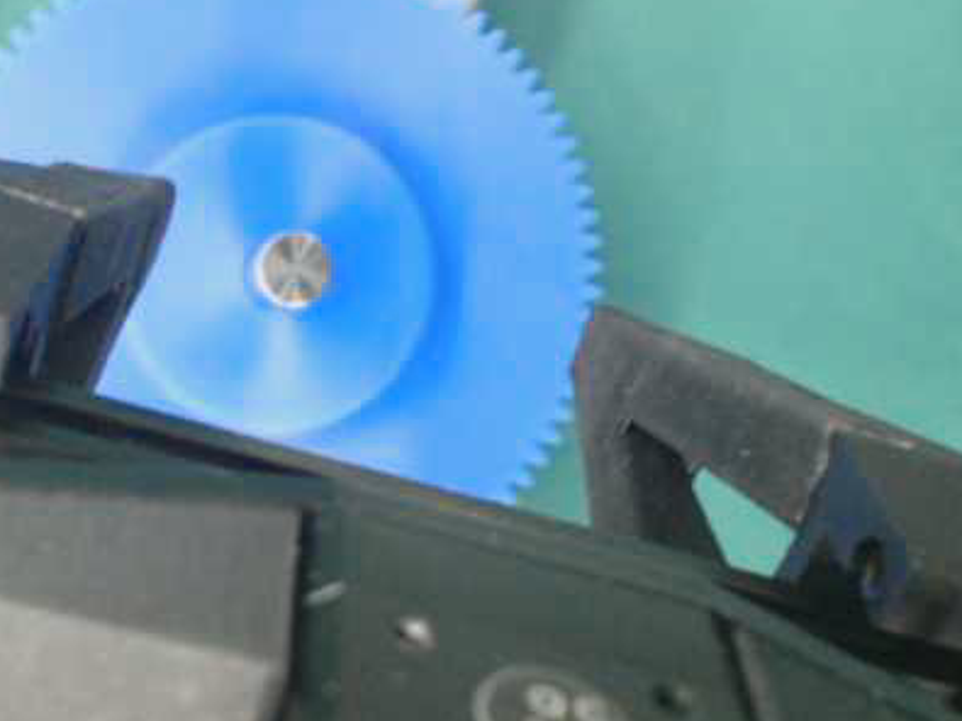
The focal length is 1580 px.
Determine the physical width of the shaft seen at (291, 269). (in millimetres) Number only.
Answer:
13
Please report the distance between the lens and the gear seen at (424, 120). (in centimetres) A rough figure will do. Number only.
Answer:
27
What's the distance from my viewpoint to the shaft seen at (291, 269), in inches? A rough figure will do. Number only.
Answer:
10
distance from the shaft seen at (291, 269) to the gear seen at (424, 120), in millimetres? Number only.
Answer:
35
